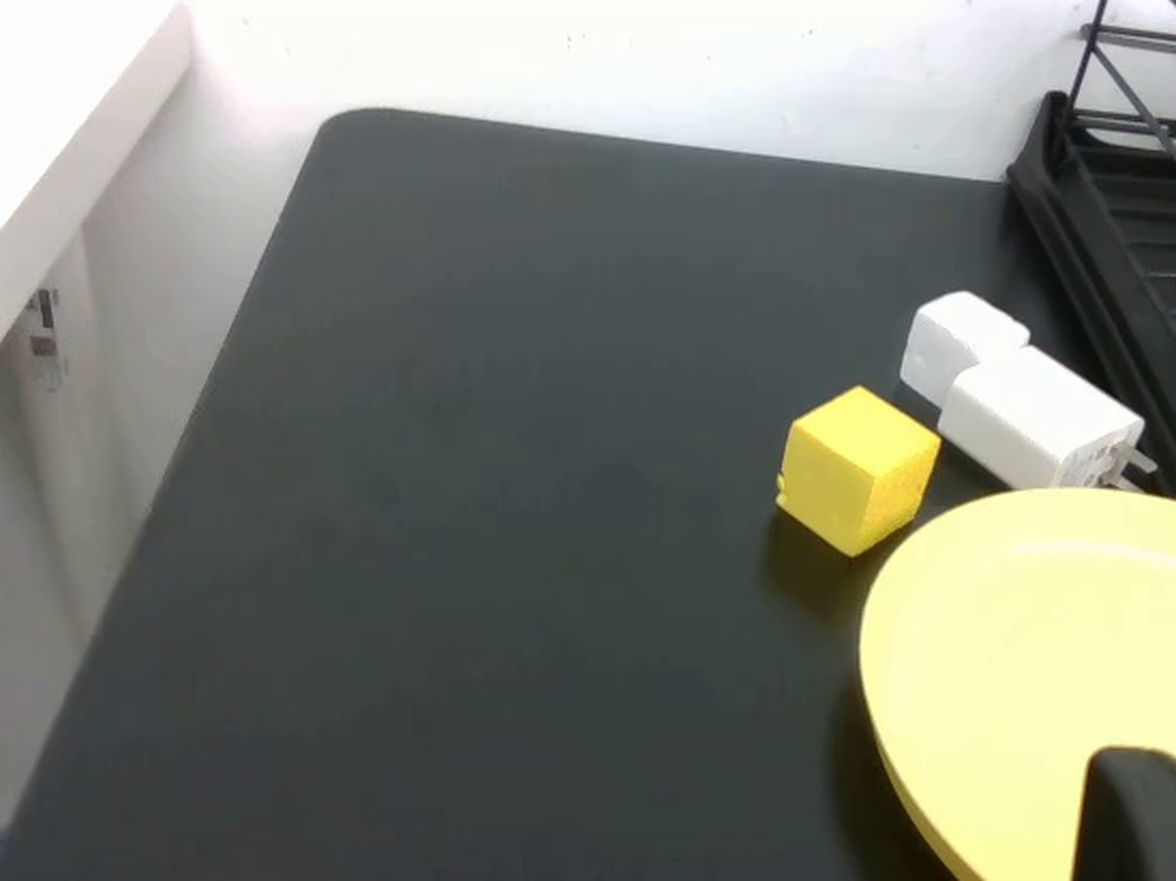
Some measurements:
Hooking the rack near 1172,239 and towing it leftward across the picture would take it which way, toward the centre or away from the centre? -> Toward the centre
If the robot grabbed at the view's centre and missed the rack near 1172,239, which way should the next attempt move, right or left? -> Right
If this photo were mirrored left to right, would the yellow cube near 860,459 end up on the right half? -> No
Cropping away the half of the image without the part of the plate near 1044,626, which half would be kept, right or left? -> Right
